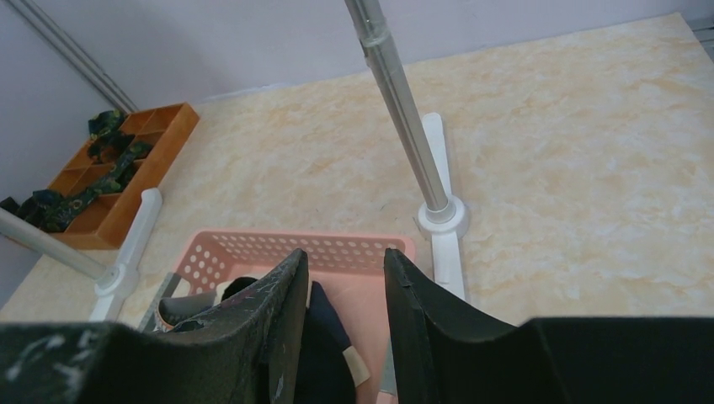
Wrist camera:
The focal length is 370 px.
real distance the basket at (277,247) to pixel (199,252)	10.8 centimeters
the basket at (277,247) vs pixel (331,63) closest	the basket at (277,247)
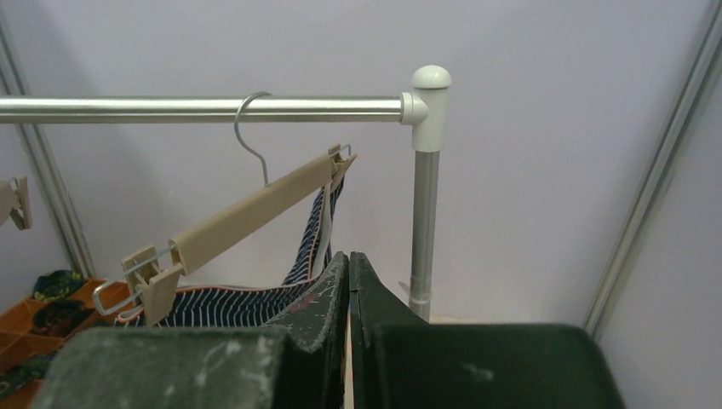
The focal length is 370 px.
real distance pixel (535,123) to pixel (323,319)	67.3 centimeters
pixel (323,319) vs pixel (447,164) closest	pixel (323,319)
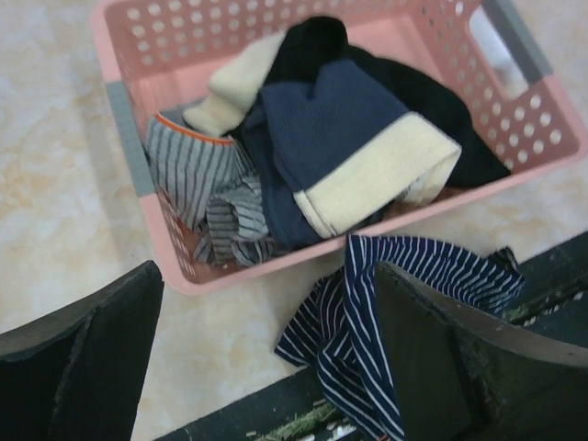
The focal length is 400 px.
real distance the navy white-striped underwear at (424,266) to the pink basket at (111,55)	24.3 centimeters
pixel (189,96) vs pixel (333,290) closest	pixel (333,290)
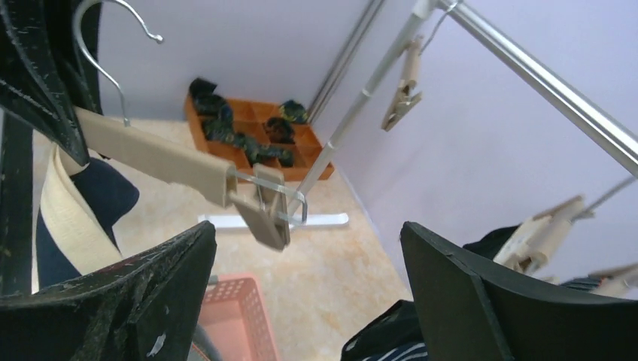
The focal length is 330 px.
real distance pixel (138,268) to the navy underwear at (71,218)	25.5 centimeters
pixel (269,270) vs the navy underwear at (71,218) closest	the navy underwear at (71,218)
